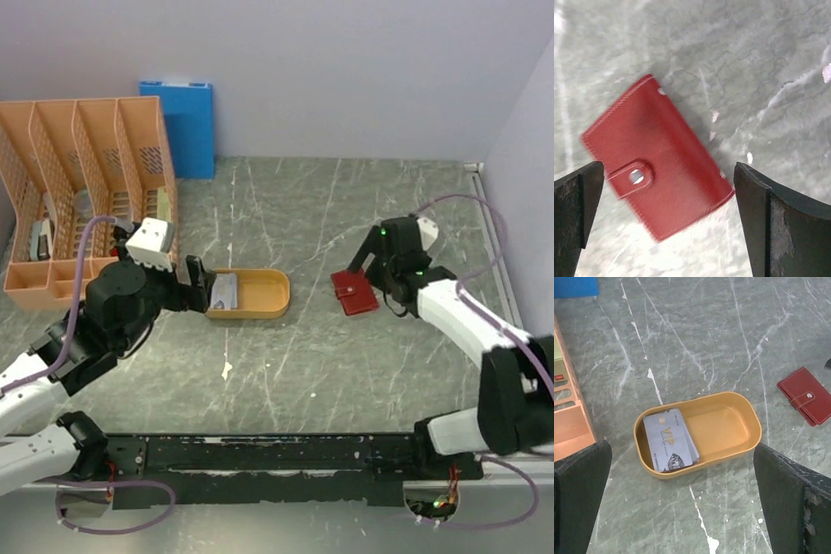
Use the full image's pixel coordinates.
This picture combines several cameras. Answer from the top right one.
Please find the distance between the dark red card holder @ (659, 173) and the gripper's fingertips. Measure in cm.
3.3 cm

